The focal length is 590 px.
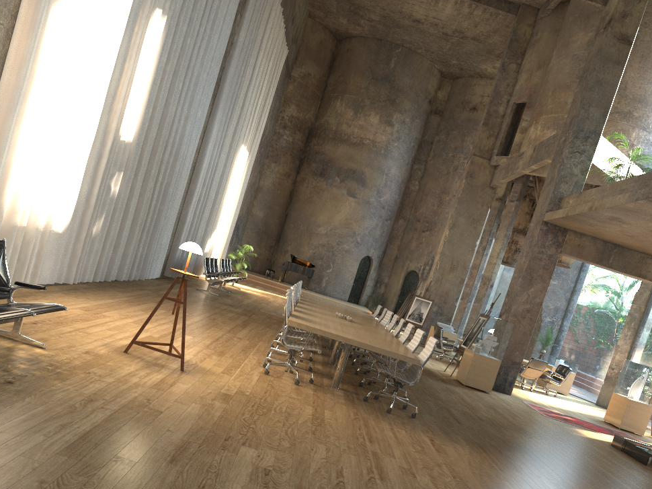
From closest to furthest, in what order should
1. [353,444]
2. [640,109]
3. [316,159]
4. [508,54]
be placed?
1. [353,444]
2. [640,109]
3. [508,54]
4. [316,159]

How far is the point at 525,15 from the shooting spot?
20.4 m

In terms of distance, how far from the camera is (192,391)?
528cm

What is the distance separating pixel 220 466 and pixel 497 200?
1886 cm

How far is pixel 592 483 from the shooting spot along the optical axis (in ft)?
21.4

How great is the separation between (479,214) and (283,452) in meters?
16.7

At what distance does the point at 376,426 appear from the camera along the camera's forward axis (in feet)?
20.0

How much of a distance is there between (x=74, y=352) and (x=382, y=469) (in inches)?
119

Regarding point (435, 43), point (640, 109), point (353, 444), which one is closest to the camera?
point (353, 444)

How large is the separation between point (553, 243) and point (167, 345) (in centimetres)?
946

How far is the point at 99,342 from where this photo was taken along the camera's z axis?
240 inches

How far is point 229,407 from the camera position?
201 inches

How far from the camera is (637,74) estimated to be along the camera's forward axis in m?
16.0

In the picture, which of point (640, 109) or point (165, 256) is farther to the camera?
point (640, 109)

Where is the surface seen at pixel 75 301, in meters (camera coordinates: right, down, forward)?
(-3.42, 0.77, 8.02)

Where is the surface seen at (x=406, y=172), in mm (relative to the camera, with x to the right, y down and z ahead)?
(3728, -3260, 27875)

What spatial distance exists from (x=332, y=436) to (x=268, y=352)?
127 inches

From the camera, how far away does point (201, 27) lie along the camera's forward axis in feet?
38.7

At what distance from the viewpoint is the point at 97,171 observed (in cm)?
883

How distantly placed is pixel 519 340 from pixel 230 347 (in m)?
7.40

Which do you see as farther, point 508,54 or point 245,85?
point 508,54

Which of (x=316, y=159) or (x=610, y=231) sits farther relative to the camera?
(x=316, y=159)

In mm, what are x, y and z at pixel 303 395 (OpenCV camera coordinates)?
(-255, 1699, 6536)
